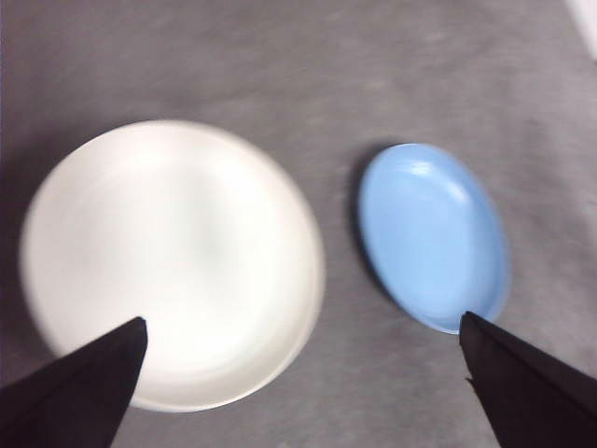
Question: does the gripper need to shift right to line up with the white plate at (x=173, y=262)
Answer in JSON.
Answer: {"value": false}

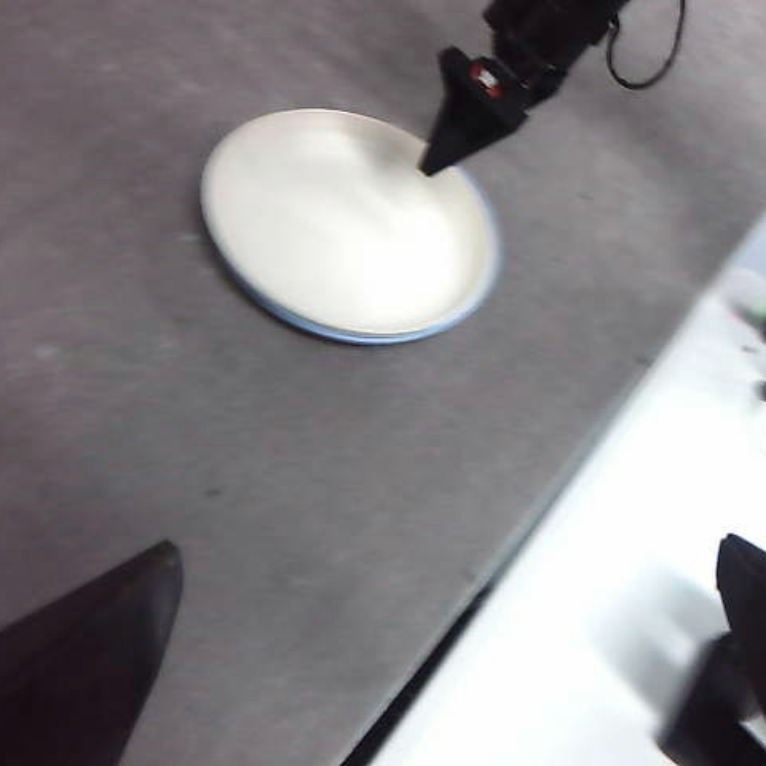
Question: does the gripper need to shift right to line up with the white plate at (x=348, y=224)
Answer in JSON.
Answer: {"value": false}

